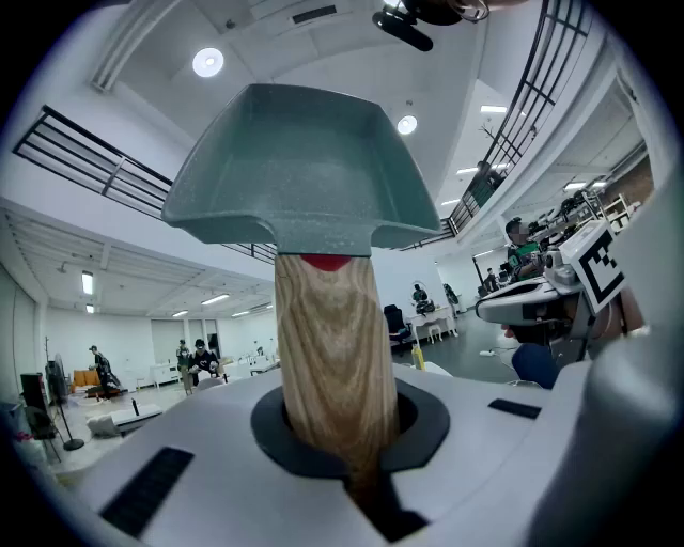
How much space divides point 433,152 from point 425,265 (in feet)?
13.454

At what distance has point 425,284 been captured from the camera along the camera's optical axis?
3.973m

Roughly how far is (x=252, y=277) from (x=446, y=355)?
4160 mm

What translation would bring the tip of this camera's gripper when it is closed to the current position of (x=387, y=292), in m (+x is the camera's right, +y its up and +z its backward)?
(1.212, -0.422, -4.026)

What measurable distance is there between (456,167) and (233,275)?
8.641m

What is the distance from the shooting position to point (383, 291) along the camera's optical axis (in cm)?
416.8

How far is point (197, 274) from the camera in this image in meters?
2.893

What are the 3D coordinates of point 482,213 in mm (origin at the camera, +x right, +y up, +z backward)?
(3861, 1676, -3403)

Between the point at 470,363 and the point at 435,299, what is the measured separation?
221.1 centimetres

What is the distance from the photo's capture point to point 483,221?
3.622 m

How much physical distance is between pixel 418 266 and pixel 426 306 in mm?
1194

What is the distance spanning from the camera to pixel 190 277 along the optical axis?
114.57 inches

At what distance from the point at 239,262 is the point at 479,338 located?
5100 mm

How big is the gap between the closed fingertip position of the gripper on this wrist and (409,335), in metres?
3.952

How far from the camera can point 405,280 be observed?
13.498 ft

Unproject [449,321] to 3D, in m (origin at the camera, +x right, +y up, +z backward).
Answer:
(2.609, -1.132, -3.375)

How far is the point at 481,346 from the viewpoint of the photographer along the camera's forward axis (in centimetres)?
212.2

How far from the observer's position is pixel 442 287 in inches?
151.30

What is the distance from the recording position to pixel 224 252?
2666mm

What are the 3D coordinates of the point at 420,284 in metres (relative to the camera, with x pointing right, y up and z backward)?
(2.103, -0.278, -4.003)
